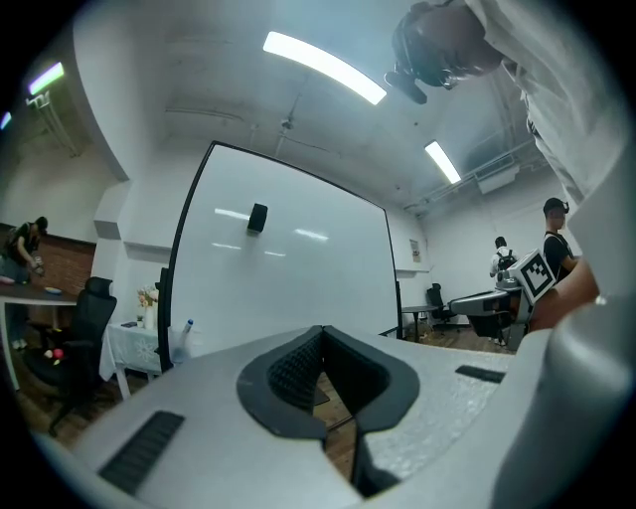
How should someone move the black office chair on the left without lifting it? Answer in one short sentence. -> Hold it by the backrest and roll it slowly across the floor.
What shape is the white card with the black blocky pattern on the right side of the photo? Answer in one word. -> Square
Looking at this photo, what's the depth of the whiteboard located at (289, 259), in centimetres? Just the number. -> 58.4
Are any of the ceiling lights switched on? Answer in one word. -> Yes
